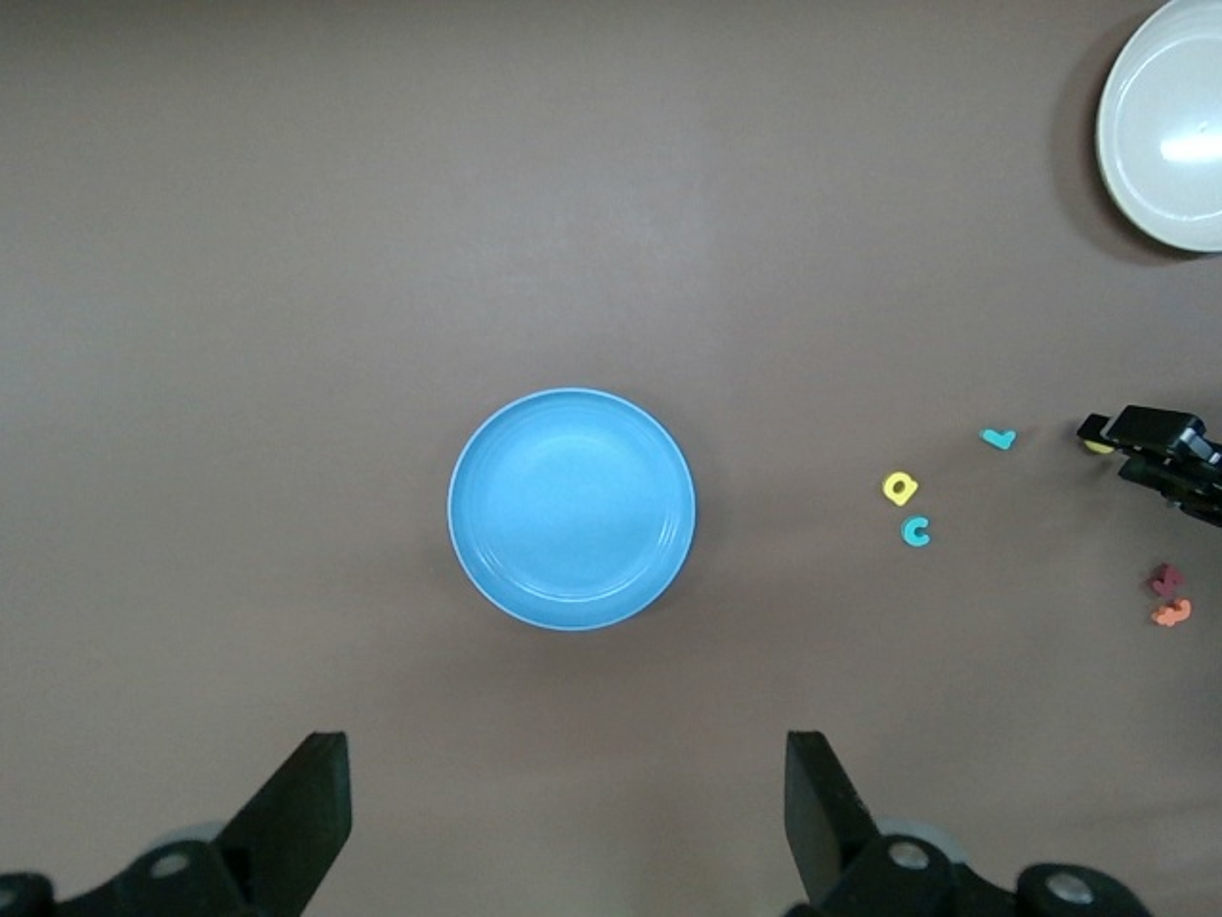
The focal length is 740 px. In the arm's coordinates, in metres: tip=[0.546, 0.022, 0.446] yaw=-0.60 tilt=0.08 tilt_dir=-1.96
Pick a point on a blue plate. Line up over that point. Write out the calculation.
Blue plate: at (569, 486)
Going straight down, the gripper lands at: (594, 451)
Error right in the picture ≈ -0.022 m
Error up in the picture ≈ -0.028 m
Picture right, in the arm's axes = (cos(yaw), sin(yaw)) = (cos(-0.60), sin(-0.60)) = (0.825, -0.565)
Picture up, in the arm's axes = (-sin(yaw), cos(yaw)) = (0.565, 0.825)
Move = error right × picture right + error up × picture up = -0.022 × (0.825, -0.565) + (-0.028) × (0.565, 0.825) = (-0.034, -0.011) m
Target = tip + move = (0.546, 0.022) + (-0.034, -0.011) = (0.512, 0.011) m
Distance to move = √((-0.034)² + (-0.011)²) = 0.036 m
Lined up before moving (within 0.02 m)? 0.036 ≥ 0.02, so no
